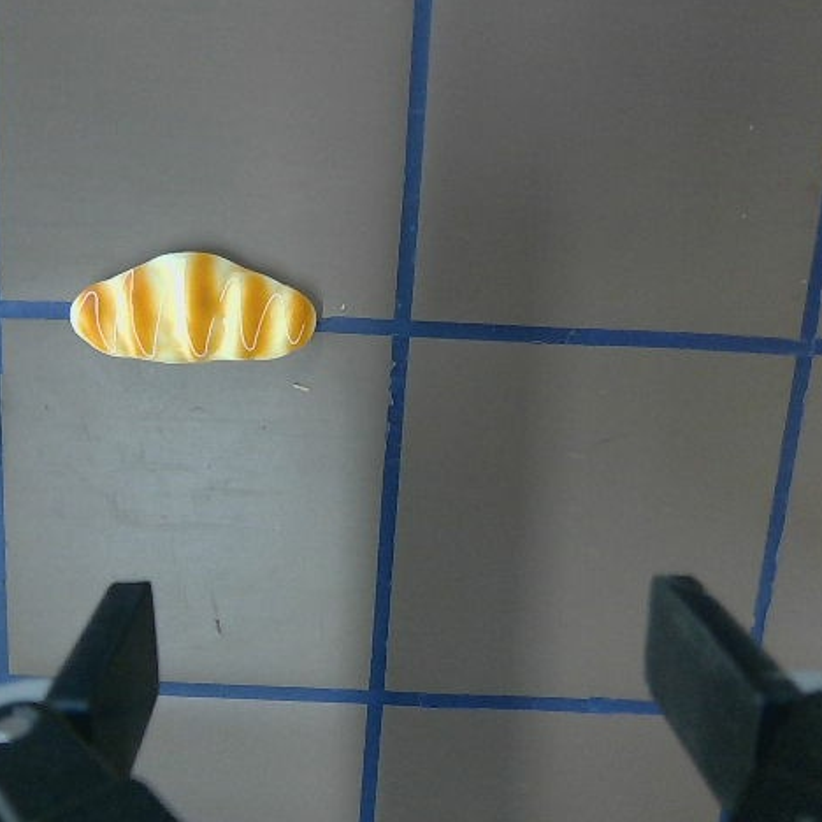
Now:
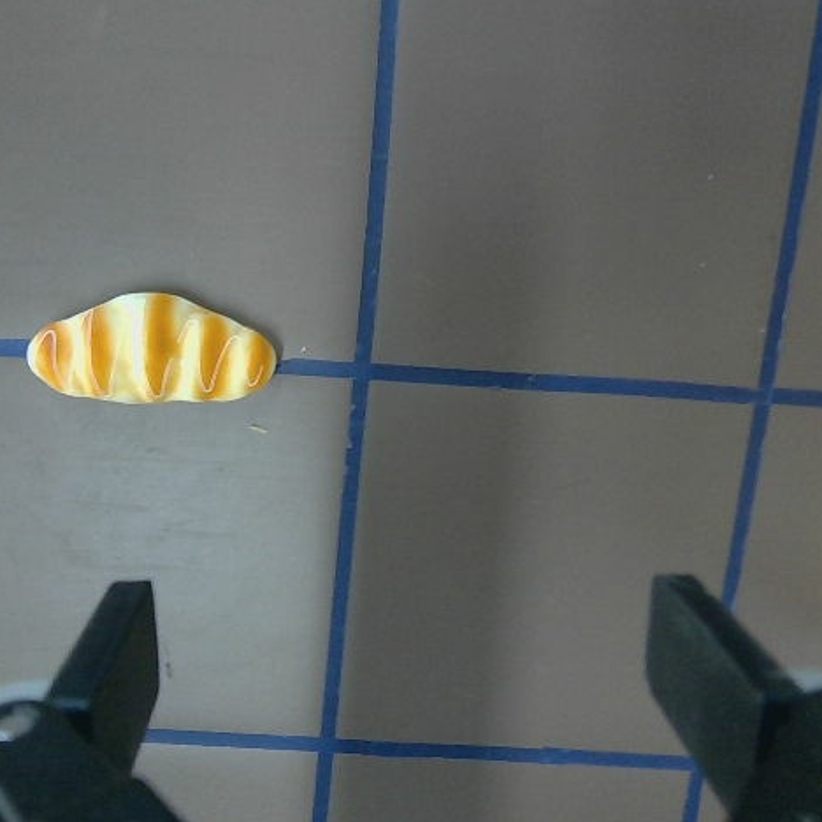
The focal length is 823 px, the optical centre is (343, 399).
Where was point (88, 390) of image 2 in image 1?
[132, 350]
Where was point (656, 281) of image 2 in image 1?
[699, 231]
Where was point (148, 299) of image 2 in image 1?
[189, 258]
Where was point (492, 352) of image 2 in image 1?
[533, 305]
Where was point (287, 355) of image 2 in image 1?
[327, 313]
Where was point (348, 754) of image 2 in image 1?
[397, 706]
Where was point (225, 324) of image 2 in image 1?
[266, 282]
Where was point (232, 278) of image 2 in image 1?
[272, 236]
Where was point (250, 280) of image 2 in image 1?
[289, 237]
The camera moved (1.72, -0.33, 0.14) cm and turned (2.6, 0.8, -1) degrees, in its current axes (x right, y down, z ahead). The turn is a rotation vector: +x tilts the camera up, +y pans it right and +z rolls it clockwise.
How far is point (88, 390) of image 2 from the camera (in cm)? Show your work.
In image 1: (132, 350)
Lens distortion: small
Corrected for the turn = (132, 350) rotated by (-2.6, -0.8, 1) degrees = (121, 384)
Disparity in x = 121 - 88 = 33 px
Pixels from centre = 121 - 343 = -222 px
Depth = (focal length * move right - pixels from centre * move ahead) / disparity = (823 * 1.72 - (-222) * 0.14) / 33 = (1415.56 - (-31.08)) / 33 = 1446.64 / 33 = 43.8 cm
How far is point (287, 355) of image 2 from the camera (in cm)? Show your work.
In image 1: (327, 313)
Lens distortion: small
Corrected for the turn = (327, 313) rotated by (-2.6, -0.8, 1) degrees = (317, 350)
Disparity in x = 317 - 287 = 30 px
Pixels from centre = 317 - 343 = -26 px
Depth = (focal length * move right - pixels from centre * move ahead) / disparity = (823 * 1.72 - (-26) * 0.14) / 30 = (1415.56 - (-3.64)) / 30 = 1419.2 / 30 = 47.3 cm
